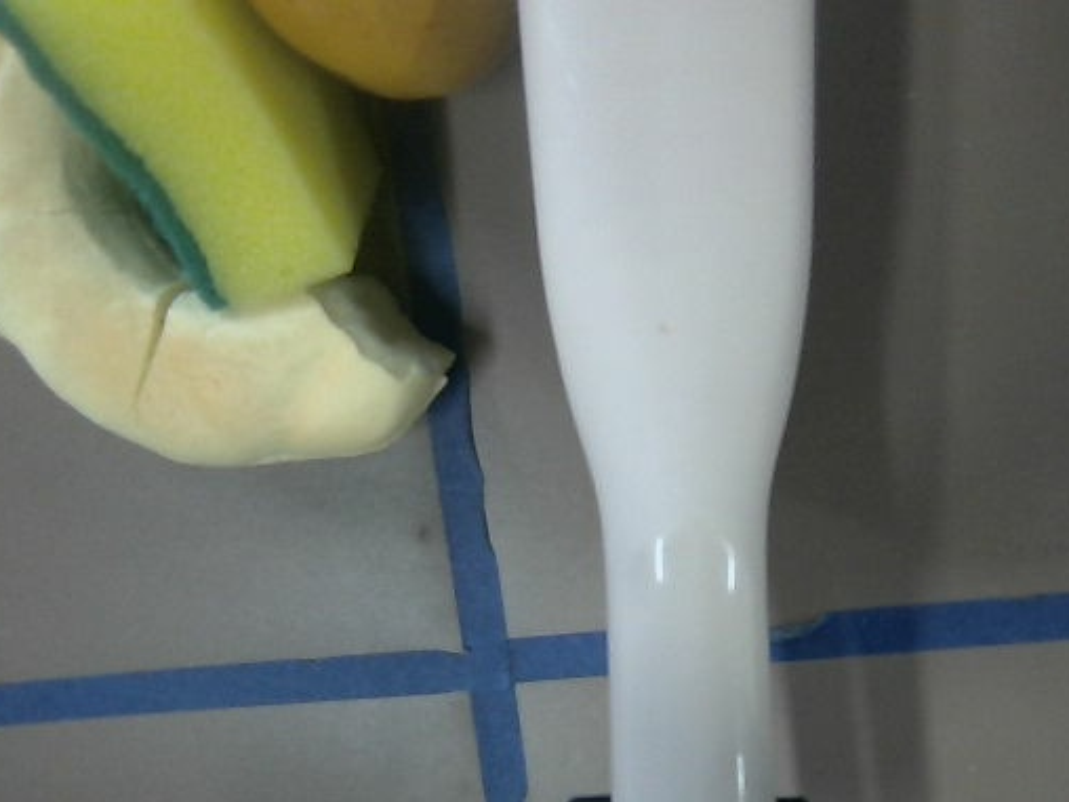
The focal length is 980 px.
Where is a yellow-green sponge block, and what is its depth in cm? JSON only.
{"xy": [243, 148], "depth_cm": 15.1}
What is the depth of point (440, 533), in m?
0.204
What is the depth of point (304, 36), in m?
0.149
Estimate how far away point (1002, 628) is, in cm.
19.7
